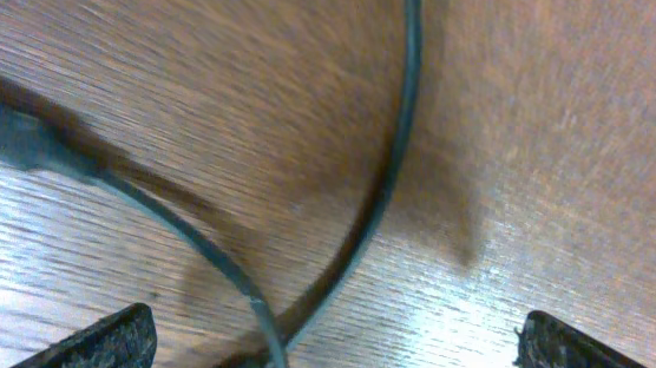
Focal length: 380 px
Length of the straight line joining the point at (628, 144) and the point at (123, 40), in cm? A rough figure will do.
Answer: 13
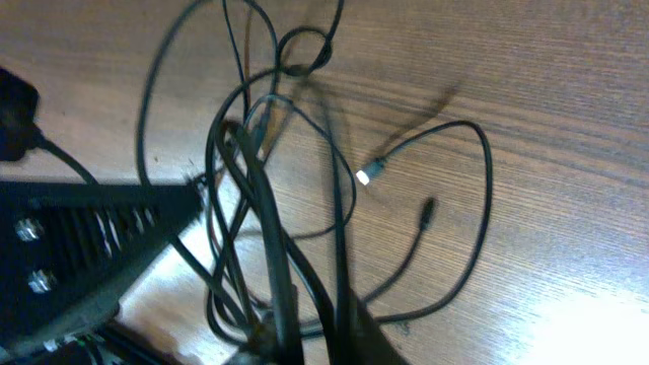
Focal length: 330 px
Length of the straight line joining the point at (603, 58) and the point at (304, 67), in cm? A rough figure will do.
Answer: 19
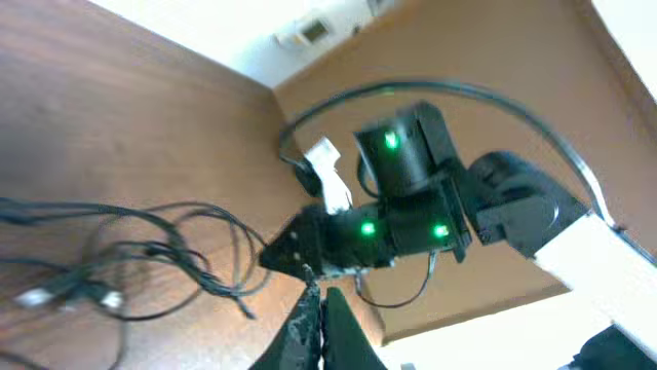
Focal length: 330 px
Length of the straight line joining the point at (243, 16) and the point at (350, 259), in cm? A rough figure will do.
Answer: 58
